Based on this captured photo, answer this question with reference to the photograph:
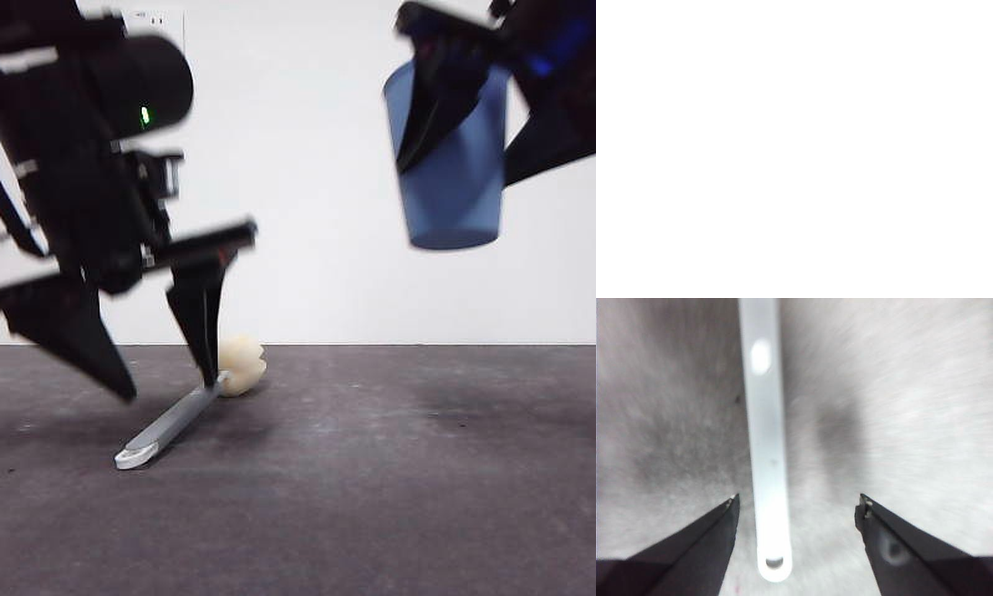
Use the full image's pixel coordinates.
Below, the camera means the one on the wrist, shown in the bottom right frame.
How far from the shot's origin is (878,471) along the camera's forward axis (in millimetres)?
187

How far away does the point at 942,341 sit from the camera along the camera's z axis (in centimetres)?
20.1

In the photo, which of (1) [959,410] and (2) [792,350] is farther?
(1) [959,410]

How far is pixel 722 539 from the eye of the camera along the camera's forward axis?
108 millimetres

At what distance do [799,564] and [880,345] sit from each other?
0.151m

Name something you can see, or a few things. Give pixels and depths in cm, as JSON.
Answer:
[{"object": "handle", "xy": [766, 454], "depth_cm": 15.3}]

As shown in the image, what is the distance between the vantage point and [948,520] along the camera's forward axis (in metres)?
0.200

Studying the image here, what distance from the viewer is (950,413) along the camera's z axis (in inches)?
7.94

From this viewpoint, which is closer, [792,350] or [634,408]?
[634,408]

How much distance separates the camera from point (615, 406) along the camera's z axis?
152 mm

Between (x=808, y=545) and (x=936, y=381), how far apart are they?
0.142 meters

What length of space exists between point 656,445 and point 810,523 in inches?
3.94

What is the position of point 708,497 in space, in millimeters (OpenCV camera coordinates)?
(-52, 29, 162)

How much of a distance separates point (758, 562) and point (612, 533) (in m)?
0.080

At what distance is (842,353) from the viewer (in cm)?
18.3

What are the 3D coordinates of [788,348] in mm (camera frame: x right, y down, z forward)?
(-7, -61, 175)

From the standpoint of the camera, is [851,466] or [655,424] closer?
[655,424]

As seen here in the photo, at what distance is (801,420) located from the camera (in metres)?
0.176
